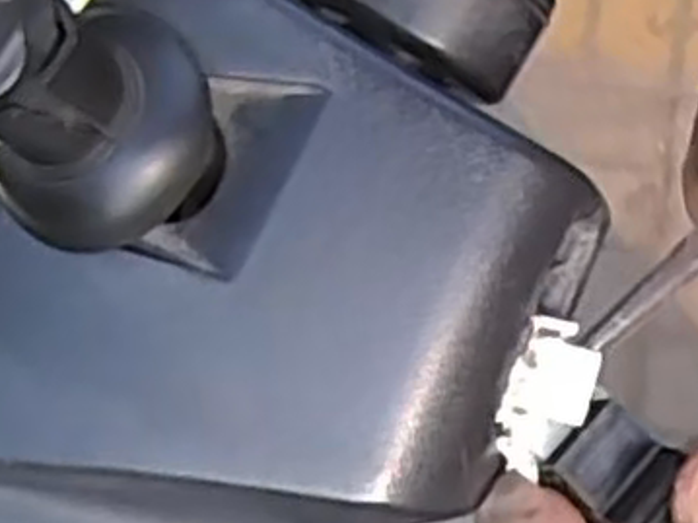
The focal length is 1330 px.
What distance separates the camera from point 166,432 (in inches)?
8.33

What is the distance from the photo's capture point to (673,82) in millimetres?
1452

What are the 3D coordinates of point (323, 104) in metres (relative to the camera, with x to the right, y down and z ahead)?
(-0.004, -0.025, 0.212)

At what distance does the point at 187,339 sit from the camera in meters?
0.213

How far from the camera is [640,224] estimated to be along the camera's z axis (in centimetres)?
141.6

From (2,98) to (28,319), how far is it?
0.044 meters

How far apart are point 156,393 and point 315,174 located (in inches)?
1.70

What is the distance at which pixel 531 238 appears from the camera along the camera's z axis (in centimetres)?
21.7

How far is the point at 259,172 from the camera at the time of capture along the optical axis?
215 millimetres

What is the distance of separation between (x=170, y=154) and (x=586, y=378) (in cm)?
8.2

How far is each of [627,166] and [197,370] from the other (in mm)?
1276

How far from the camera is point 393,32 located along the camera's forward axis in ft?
0.771

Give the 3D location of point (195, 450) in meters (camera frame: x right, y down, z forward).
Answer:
(-0.024, 0.029, 0.212)

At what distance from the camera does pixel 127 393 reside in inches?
8.34

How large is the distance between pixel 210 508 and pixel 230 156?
56 mm

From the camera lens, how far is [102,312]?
8.36 inches

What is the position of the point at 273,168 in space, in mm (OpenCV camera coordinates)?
(-12, -15, 214)
